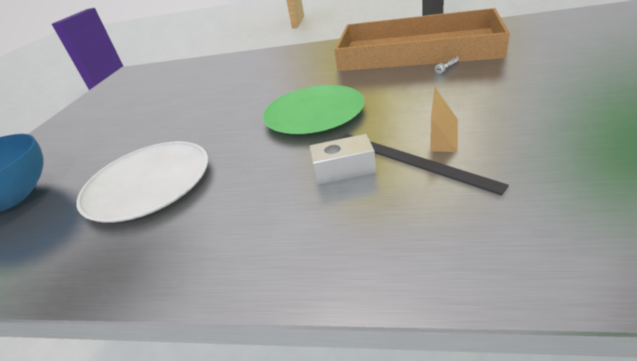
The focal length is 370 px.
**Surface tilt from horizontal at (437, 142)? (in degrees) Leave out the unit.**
90

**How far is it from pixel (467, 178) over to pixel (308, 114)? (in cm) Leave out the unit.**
26.3

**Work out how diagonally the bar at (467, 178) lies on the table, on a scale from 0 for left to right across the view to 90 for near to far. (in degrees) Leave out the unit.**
43

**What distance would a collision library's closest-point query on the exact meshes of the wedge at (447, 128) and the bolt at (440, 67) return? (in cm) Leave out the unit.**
14.7

